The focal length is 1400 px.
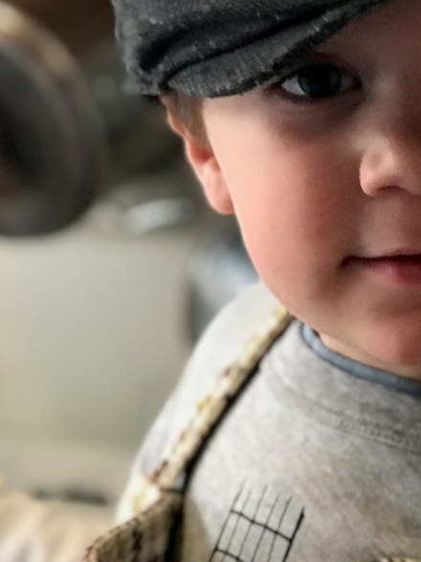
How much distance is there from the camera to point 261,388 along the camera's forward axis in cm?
59

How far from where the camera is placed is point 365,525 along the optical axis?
20.6 inches

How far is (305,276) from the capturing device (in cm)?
48

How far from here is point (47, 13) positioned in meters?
1.10

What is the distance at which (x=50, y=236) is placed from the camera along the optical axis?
3.98 ft

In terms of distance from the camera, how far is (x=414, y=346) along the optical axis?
47cm

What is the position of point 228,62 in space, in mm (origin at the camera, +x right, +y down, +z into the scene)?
(6, -71, 462)

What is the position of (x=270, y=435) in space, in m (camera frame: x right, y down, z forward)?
(0.02, 0.06, 0.57)

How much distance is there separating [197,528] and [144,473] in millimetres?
83

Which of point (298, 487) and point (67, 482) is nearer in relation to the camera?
point (298, 487)

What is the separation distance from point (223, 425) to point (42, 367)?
86 cm

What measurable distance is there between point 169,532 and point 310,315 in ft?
0.47

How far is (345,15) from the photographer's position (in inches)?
16.6

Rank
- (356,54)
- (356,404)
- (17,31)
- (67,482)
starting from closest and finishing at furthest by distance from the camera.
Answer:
(356,54), (356,404), (17,31), (67,482)

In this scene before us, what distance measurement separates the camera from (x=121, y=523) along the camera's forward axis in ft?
1.90

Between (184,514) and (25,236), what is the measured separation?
64 centimetres

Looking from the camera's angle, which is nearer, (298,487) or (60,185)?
(298,487)

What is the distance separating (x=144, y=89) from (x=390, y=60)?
0.36ft

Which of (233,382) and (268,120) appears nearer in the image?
(268,120)

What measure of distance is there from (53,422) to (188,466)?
0.87m

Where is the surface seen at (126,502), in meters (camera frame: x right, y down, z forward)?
(-0.04, 0.10, 0.64)

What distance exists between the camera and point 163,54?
486mm

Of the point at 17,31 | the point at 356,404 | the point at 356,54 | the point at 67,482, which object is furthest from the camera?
the point at 67,482
